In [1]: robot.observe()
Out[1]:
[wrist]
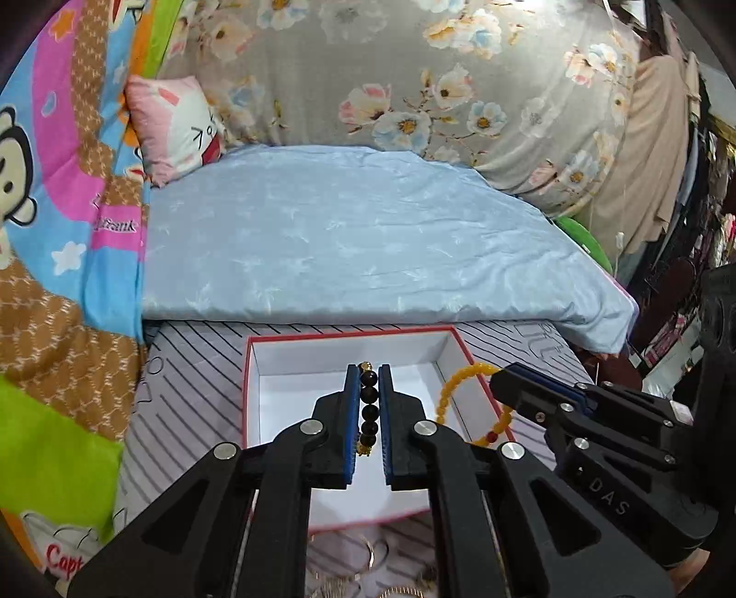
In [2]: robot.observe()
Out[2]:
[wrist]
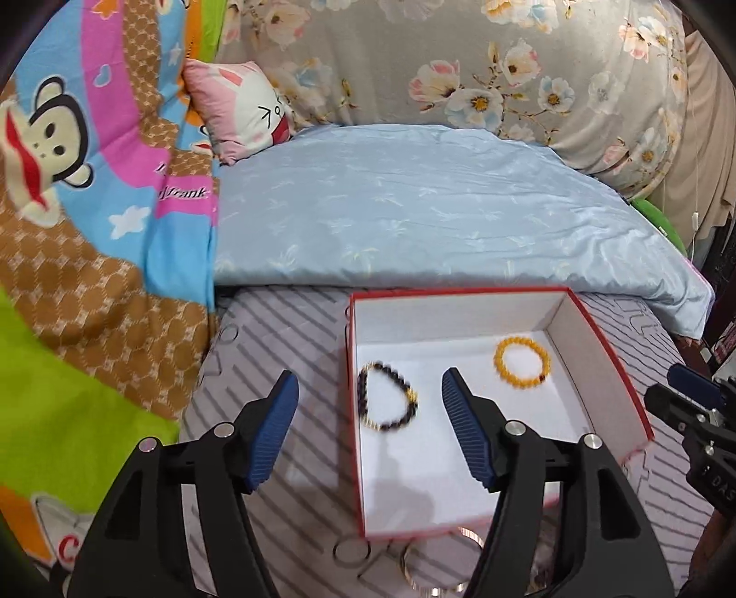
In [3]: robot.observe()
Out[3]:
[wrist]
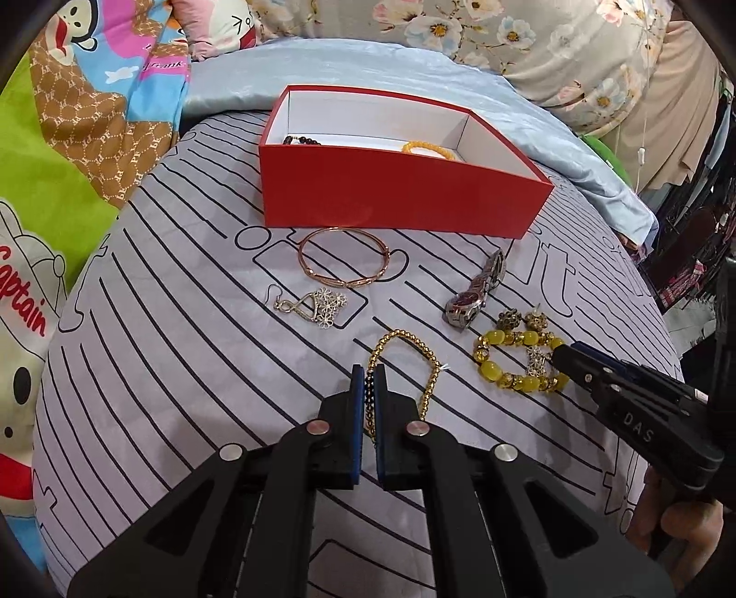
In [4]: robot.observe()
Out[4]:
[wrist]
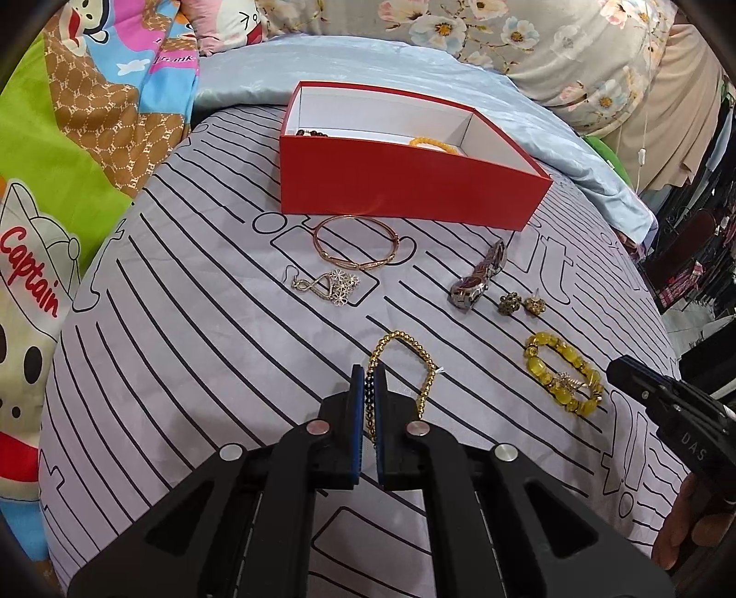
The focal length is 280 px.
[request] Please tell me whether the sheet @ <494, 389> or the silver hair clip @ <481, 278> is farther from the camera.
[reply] silver hair clip
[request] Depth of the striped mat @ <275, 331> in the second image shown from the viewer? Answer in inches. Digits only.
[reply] 11.0
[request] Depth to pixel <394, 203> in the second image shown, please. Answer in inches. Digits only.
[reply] 16.8
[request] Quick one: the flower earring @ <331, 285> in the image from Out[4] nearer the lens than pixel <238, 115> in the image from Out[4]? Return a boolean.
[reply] true
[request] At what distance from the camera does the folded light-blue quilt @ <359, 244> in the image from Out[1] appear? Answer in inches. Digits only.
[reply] 19.1
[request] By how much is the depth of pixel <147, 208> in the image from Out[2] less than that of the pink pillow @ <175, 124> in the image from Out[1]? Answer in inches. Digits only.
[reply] 9.5
